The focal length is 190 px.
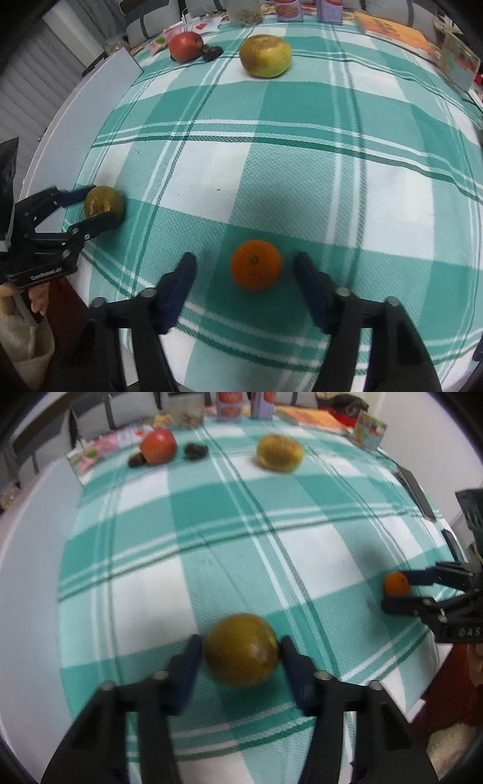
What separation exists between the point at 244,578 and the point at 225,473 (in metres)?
0.164

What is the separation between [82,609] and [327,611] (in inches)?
9.34

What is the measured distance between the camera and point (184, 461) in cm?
23.4

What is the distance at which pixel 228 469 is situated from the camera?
0.222 m

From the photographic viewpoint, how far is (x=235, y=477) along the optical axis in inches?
8.41

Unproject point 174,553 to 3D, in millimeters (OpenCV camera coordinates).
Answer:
(-60, -35, 165)

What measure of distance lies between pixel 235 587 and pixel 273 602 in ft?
0.110

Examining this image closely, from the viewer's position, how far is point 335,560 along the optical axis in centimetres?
16.8

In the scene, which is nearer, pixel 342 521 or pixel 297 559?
pixel 297 559

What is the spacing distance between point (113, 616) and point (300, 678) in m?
0.158

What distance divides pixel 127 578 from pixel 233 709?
0.484ft

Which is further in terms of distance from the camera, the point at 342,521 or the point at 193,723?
the point at 342,521

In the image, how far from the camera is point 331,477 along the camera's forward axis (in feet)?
0.755

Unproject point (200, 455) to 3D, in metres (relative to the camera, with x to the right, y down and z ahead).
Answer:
(-0.058, -0.207, 0.225)

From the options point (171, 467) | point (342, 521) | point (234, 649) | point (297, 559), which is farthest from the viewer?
point (171, 467)

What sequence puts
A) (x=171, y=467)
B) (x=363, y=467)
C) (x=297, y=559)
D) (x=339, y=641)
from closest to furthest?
1. (x=339, y=641)
2. (x=297, y=559)
3. (x=171, y=467)
4. (x=363, y=467)

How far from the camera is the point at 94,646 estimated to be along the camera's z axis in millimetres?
129

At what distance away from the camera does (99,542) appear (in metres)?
0.172

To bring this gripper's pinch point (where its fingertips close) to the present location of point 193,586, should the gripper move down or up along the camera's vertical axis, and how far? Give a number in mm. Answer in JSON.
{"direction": "up", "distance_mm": 39}

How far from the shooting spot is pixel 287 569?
0.161m

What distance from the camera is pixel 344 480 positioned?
23.2cm

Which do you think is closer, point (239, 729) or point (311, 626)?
point (239, 729)

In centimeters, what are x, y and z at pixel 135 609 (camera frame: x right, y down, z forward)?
(-9.0, 1.5, 14.4)

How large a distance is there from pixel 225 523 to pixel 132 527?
0.109m

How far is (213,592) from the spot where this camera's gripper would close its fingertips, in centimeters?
4.5

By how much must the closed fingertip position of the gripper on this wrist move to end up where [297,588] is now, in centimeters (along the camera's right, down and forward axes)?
(5.0, -3.8, 2.4)

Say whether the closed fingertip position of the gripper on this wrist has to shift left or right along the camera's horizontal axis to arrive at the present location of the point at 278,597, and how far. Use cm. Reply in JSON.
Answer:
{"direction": "right", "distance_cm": 3.3}
